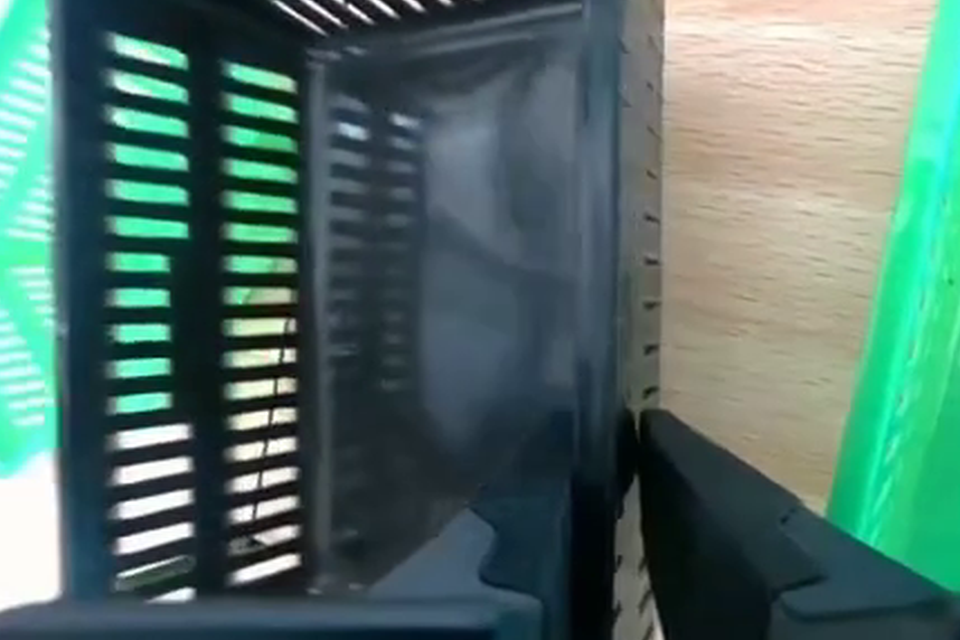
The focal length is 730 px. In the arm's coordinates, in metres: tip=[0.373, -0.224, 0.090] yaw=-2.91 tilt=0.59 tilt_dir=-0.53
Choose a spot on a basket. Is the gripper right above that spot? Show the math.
Basket: pixel (603, 314)
Spot straight below the gripper: (696, 408)
Error right in the picture ≈ 0.004 m
Error up in the picture ≈ 0.018 m
Picture right, in the arm's axes = (cos(yaw), sin(yaw)) = (cos(-2.91), sin(-2.91)) = (-0.973, -0.230)
Picture up, in the arm's axes = (-sin(yaw), cos(yaw)) = (0.230, -0.973)
Move = error right × picture right + error up × picture up = 0.004 × (-0.973, -0.230) + 0.018 × (0.230, -0.973) = (0.000, -0.018) m
Goal = tip + move = (0.373, -0.224) + (0.000, -0.018) = (0.373, -0.242) m
Distance to move = √(0.000² + (-0.018)²) = 0.018 m
Lined up (within 0.02 m)? 0.018 < 0.02, so yes
